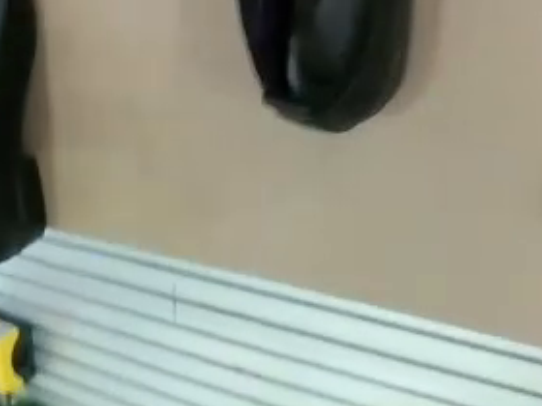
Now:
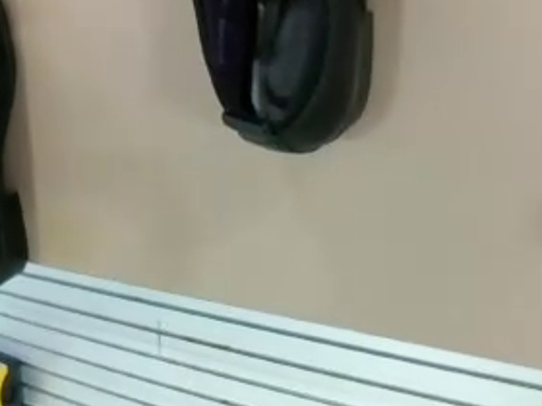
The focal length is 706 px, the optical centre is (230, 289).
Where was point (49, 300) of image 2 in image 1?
[64, 264]
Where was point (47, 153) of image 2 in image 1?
[67, 119]
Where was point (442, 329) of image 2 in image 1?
[469, 310]
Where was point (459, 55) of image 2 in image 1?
[499, 37]
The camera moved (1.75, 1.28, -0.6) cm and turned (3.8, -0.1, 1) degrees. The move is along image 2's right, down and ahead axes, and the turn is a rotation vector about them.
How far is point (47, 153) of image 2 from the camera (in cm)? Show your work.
Match in image 1: (67, 119)
Lens distortion: too large to triangulate
Depth ~ 52.8 cm
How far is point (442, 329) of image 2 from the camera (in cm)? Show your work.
Match in image 1: (469, 310)
Lens distortion: too large to triangulate
Depth ~ 41.5 cm
